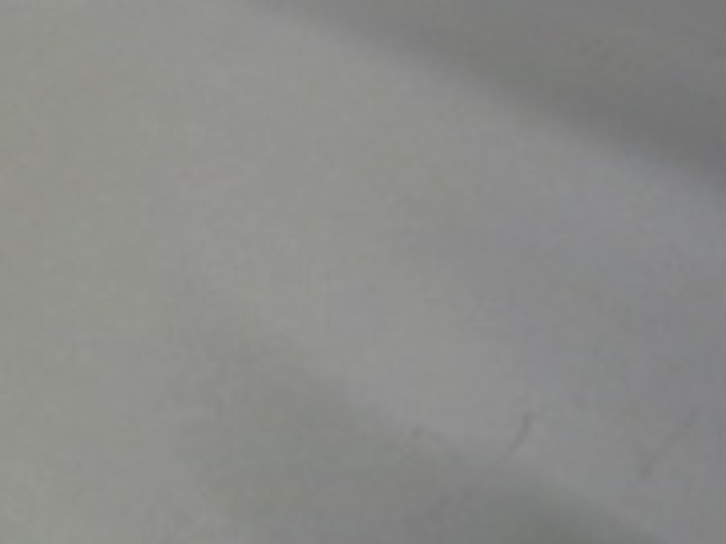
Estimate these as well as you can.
depth at the spot at pixel (x=304, y=505) ... 0.142 meters
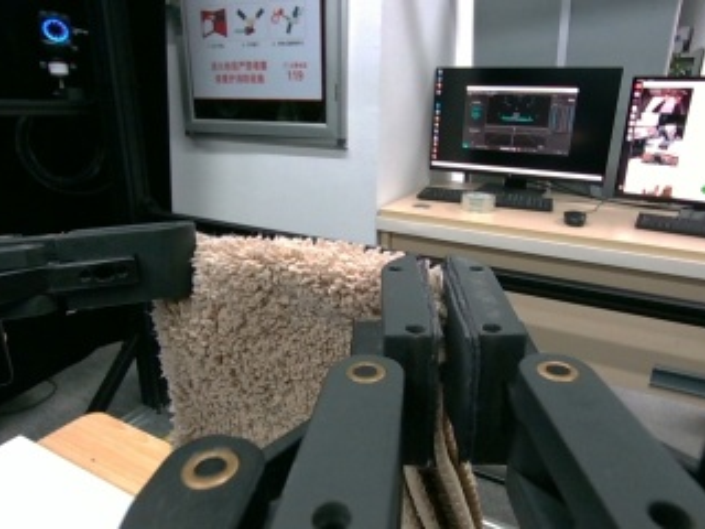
depth at the spot at pixel (x=309, y=307) ... 0.156 meters
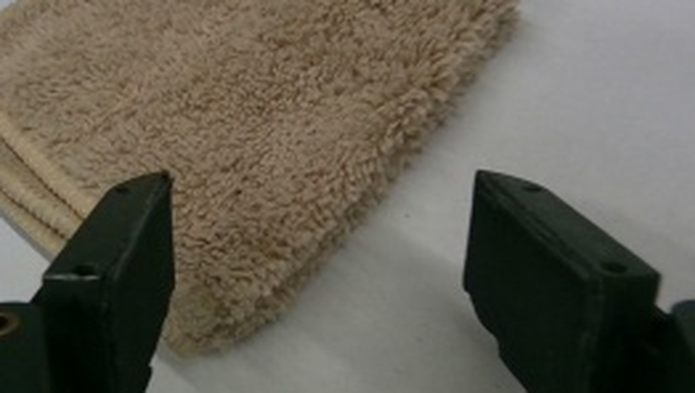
depth at the spot at pixel (x=168, y=370) ... 0.123 meters
